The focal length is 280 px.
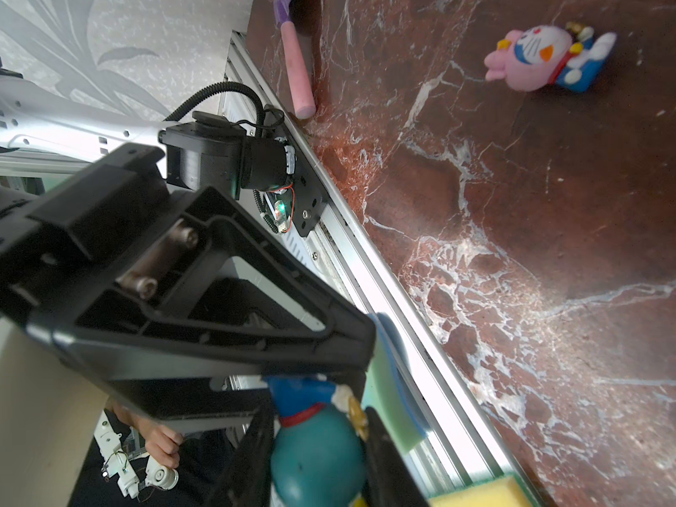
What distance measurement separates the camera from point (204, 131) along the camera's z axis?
11.24 inches

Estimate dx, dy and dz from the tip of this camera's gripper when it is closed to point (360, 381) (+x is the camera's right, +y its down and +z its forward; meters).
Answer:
(0.017, -0.006, 0.016)

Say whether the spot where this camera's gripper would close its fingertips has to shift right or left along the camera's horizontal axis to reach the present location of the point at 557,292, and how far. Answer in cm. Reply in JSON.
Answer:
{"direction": "right", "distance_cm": 13.8}

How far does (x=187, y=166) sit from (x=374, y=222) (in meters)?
0.201

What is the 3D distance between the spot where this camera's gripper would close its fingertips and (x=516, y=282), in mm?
165

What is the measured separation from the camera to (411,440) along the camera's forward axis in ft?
0.780

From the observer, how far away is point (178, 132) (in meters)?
0.274

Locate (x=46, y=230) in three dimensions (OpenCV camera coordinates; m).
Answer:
(-0.079, -0.006, 0.070)

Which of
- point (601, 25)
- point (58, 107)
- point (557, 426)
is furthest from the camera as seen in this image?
point (58, 107)

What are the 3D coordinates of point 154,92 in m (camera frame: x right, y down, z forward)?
(-0.361, -0.296, 0.532)

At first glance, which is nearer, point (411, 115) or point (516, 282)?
point (516, 282)

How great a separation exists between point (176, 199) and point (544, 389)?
0.751 feet

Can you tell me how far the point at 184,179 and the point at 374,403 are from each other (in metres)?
0.278

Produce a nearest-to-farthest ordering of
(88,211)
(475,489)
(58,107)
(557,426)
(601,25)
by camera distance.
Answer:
(88,211) < (601,25) < (557,426) < (475,489) < (58,107)

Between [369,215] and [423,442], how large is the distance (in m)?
0.199

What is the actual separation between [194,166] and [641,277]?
1.112 feet

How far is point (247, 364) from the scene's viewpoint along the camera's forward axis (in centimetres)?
7.6

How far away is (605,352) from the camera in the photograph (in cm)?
16.7

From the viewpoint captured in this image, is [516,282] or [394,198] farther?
[394,198]

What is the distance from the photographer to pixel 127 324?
71mm

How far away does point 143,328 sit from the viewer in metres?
0.068

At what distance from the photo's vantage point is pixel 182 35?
49.0cm

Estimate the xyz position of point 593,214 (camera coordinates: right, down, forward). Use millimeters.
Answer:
(136, -19, 166)

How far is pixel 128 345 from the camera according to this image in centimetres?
6.4

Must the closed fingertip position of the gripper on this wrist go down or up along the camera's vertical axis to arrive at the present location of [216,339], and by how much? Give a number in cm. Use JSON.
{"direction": "up", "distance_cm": 2.8}

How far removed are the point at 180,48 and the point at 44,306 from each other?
0.608 meters

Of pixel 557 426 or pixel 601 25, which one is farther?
pixel 557 426
